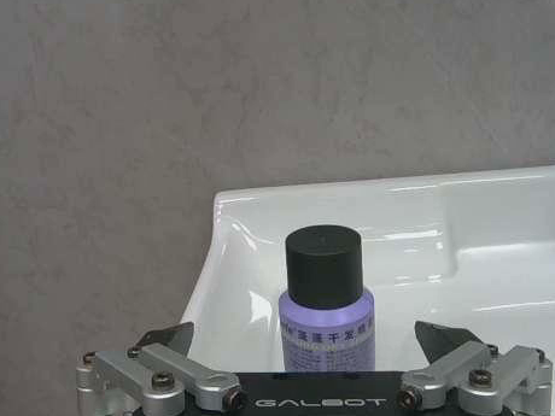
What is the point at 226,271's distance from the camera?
0.381 m

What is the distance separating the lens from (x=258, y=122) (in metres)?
0.445

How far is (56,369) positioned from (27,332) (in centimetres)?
5.8

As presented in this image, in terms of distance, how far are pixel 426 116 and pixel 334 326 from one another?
0.289 meters

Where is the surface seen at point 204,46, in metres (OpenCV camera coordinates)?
(-0.064, -0.142, 0.423)

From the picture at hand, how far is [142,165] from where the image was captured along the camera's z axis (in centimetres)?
46.2

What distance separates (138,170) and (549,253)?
1.288 feet

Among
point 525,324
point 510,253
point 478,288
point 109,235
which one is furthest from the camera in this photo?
point 109,235

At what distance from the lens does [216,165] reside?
18.11 inches

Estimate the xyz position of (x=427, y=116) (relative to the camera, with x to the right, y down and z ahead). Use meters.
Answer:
(0.138, -0.084, 0.438)

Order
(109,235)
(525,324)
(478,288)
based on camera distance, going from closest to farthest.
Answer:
(525,324)
(478,288)
(109,235)

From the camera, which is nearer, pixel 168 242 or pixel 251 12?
pixel 251 12

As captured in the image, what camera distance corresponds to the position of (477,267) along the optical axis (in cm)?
42.0

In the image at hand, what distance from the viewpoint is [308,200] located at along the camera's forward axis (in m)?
0.445

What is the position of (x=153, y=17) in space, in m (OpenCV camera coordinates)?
(-0.107, -0.165, 0.415)

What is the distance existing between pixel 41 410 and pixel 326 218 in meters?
0.435

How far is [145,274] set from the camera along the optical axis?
0.504 meters

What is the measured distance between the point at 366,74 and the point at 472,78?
9.5 centimetres

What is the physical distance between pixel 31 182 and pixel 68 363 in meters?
0.221

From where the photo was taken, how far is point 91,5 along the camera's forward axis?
16.28 inches

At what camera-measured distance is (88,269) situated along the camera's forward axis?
1.653 ft

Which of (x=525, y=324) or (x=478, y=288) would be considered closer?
(x=525, y=324)

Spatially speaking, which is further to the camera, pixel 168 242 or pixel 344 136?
pixel 168 242
